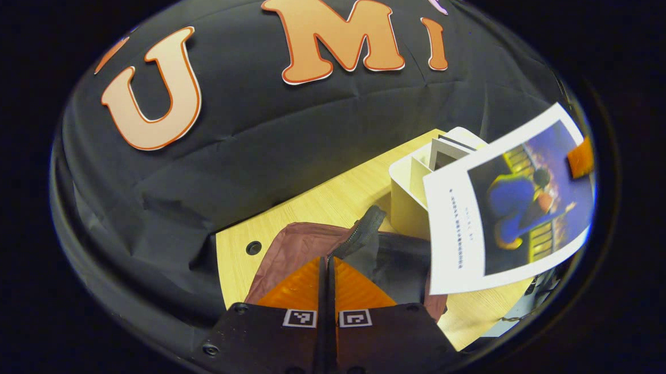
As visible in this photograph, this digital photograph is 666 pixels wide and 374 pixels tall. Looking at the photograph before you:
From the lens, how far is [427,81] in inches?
19.75

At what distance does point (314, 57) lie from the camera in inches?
12.06

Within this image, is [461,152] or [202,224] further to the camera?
[202,224]

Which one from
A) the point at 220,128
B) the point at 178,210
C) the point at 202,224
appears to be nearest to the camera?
the point at 220,128

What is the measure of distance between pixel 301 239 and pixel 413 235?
0.27 m

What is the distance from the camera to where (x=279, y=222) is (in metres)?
0.55

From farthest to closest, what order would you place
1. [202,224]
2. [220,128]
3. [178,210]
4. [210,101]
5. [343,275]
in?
[202,224] > [178,210] > [220,128] > [210,101] > [343,275]

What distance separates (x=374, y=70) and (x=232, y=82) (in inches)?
14.45

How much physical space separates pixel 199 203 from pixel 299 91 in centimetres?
43.5

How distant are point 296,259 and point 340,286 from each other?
0.28m

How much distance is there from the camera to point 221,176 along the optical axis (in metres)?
0.41

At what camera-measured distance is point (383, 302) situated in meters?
0.08

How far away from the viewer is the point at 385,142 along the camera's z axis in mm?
669

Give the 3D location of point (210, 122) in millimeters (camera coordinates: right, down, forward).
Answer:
(-257, -158, 302)

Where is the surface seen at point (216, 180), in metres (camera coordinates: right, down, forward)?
(-0.303, -0.021, 0.406)

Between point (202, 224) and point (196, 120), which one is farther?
point (202, 224)

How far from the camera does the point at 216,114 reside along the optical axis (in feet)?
0.97

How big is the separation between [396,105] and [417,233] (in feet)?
1.54

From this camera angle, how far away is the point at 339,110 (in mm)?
453

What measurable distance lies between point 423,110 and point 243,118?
68.0 cm

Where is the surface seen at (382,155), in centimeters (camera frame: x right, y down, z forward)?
(20.6, -14.6, 72.1)

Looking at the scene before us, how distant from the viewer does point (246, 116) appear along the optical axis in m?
0.34

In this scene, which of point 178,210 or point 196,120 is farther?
point 178,210
